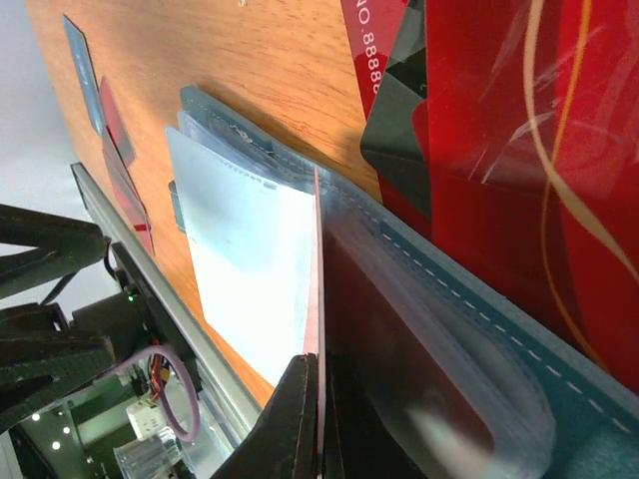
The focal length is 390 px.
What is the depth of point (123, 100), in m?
0.226
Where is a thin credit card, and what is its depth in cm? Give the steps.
Position in the image: (76, 39)
Edges: (72, 23), (101, 134)
Span in pixels = √((101 − 72)² + (134 − 23)²) = 115 px
Real span ≈ 7.9 cm
Distance from the camera = focal length × real span / span in pixels = 390 × 7.9 / 115 = 26.8 cm
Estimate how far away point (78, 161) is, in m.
0.579
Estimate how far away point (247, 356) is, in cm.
17.2
